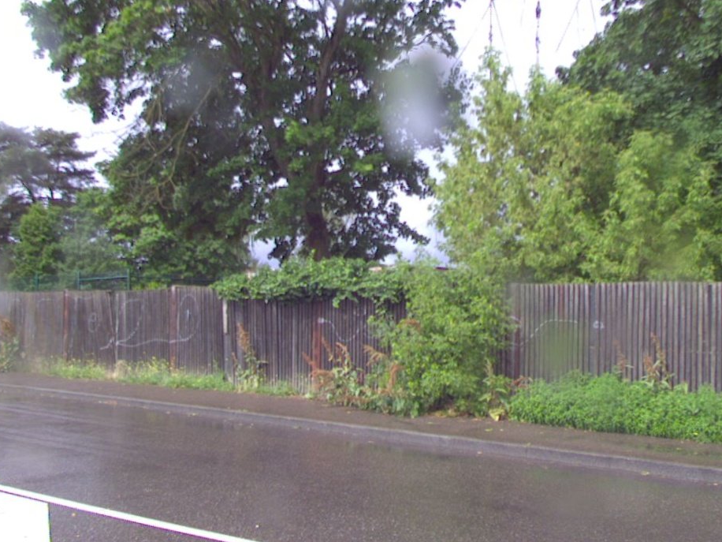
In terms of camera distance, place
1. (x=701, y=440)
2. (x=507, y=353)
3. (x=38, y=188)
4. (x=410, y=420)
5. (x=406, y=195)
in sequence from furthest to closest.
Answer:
(x=38, y=188), (x=406, y=195), (x=507, y=353), (x=410, y=420), (x=701, y=440)

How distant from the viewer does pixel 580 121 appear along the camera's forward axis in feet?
43.3

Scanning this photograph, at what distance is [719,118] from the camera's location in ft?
45.7

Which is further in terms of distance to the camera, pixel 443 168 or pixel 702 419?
pixel 443 168

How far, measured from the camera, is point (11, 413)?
65.9 ft

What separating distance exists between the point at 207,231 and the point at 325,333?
13.6 metres

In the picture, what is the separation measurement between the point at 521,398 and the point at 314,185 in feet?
44.4

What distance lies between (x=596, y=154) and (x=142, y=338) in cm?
1031

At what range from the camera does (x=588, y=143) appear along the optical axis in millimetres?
13509

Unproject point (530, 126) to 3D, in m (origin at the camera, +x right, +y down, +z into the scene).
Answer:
(3.20, -2.63, 14.86)

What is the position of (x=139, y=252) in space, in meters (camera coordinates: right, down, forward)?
(-21.15, -1.68, 74.95)

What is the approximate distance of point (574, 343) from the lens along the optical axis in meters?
11.7

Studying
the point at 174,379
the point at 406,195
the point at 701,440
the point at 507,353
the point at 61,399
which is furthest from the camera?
the point at 406,195

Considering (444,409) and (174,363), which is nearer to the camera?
(444,409)

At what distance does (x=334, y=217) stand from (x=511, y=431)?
59.2 feet

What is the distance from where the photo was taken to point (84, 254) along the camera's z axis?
66969 millimetres

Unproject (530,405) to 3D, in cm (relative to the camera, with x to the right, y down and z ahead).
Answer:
(244, 189, 1126)

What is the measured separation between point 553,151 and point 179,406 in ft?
25.8

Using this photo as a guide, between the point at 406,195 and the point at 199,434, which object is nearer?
the point at 199,434

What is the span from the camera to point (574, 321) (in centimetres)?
1175

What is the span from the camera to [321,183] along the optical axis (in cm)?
2657

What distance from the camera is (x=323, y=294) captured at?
14.3 metres

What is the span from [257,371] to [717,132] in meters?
9.36
